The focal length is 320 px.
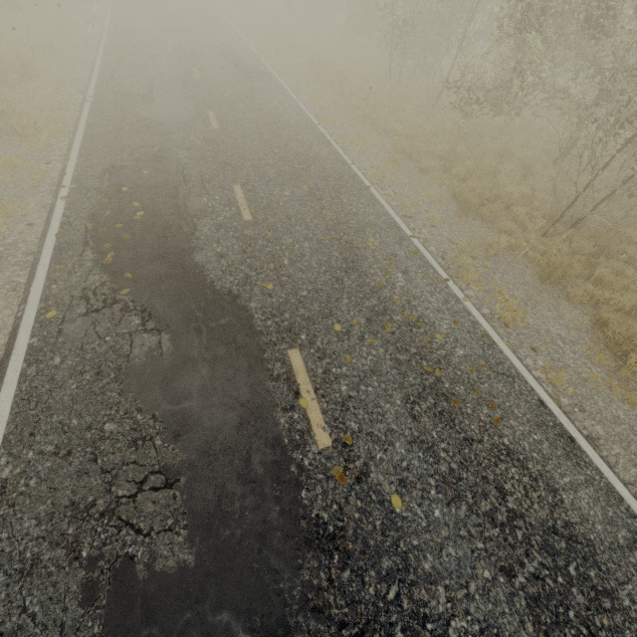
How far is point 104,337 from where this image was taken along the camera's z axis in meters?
4.62

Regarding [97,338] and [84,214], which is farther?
[84,214]

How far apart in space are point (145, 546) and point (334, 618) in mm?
1936

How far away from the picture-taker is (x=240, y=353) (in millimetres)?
4668

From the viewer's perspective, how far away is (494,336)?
5.70 metres

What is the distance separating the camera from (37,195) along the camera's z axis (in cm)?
693

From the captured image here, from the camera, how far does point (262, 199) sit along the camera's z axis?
294 inches

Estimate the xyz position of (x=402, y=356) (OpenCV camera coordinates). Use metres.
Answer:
(1.33, 0.60, 5.03)

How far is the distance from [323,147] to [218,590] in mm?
10714

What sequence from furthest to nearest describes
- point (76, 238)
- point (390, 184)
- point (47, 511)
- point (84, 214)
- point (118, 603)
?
point (390, 184) > point (84, 214) > point (76, 238) > point (47, 511) > point (118, 603)

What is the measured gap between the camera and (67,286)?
17.1 feet

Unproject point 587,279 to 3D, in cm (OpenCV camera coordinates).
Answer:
(650, -95, 769)

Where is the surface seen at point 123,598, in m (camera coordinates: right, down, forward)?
(-1.77, 2.54, 2.89)

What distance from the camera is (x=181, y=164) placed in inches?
318

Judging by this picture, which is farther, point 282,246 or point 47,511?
point 282,246

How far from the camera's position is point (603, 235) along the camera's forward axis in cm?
813

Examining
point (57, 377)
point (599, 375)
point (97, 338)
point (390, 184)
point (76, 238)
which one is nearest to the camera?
point (57, 377)

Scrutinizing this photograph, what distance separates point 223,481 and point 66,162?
864 centimetres

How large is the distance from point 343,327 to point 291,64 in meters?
18.4

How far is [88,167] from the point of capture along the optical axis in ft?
25.0

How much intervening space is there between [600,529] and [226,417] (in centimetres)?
471

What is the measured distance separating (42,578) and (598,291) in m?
9.88

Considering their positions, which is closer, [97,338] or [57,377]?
[57,377]
